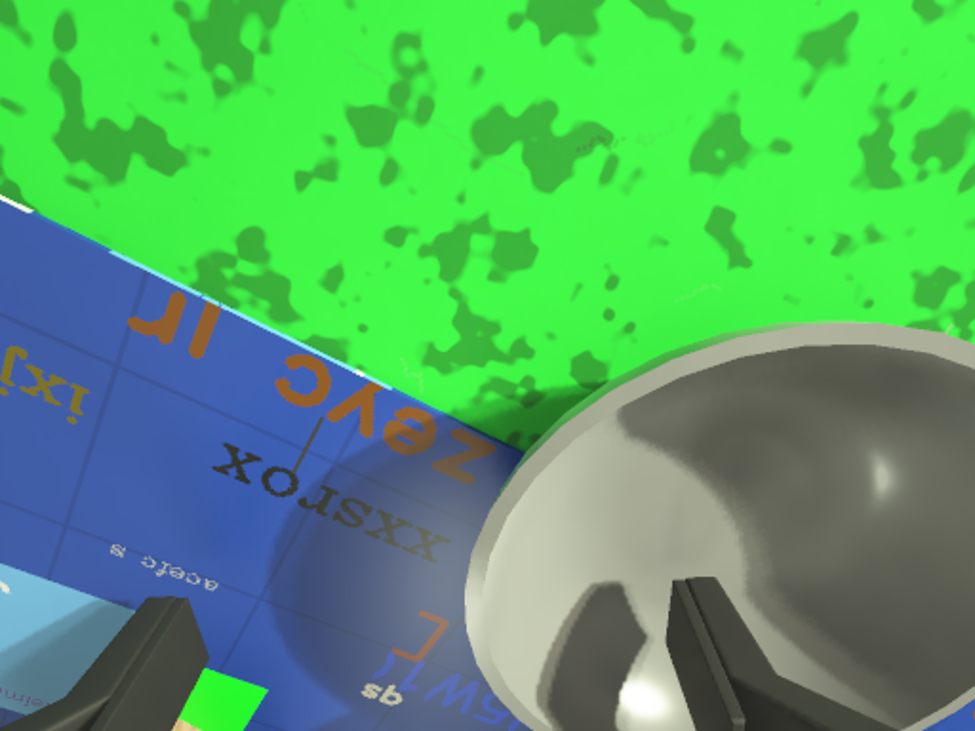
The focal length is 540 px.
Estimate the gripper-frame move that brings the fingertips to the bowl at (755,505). right: 6.7 cm / up: 2.1 cm / forward: 1.0 cm
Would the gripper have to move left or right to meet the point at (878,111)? right
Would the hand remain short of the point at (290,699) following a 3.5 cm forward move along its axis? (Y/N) N
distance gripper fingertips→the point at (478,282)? 7.0 cm
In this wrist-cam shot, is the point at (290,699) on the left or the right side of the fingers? left
